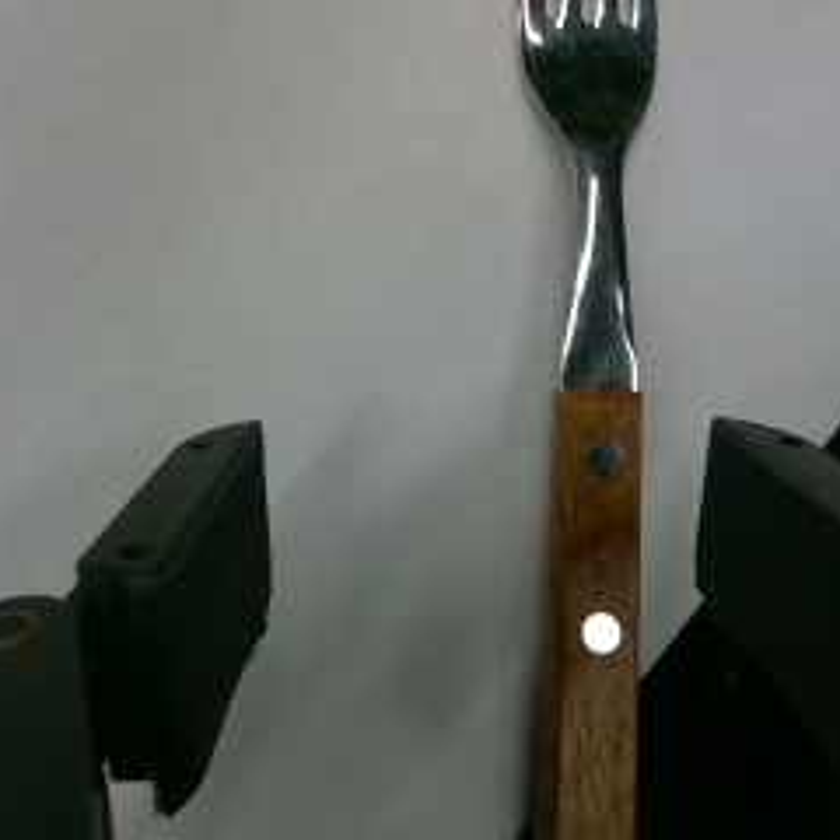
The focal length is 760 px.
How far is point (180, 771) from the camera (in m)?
0.070
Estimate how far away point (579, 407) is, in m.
0.118
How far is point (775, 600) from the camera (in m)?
0.085
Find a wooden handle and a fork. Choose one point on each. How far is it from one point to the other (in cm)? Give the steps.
Wooden handle: pixel (589, 677), depth ≈ 11.6 cm
Fork: pixel (586, 47), depth ≈ 12.9 cm
Offset in the image plane ≈ 10.3 cm
Depth offset = 12.9 − 11.6 = 1.3 cm
Total distance = √(offset in the image plane² + depth offset²) = √(10.3² + 1.3²) = 10.4 cm
